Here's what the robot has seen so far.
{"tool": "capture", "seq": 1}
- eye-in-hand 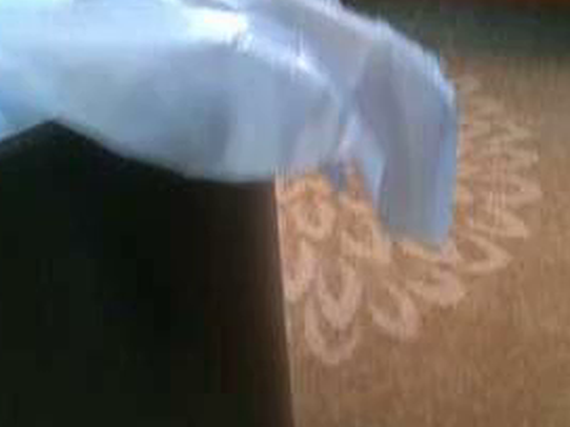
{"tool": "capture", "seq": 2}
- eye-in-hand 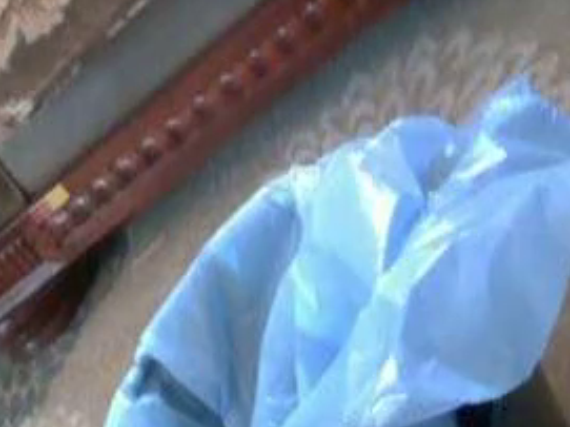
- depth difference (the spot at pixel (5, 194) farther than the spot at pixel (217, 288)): 53.4 cm
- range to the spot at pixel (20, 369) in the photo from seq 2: 104.2 cm
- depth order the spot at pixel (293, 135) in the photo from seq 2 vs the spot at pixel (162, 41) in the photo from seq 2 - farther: the spot at pixel (293, 135) in the photo from seq 2
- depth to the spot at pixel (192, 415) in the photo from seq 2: 34.4 cm
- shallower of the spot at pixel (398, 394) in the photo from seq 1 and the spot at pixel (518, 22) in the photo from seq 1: the spot at pixel (398, 394) in the photo from seq 1
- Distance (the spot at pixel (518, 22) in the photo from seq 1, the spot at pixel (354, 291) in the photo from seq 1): 45.4 cm
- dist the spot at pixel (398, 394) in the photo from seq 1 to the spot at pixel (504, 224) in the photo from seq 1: 18.4 cm
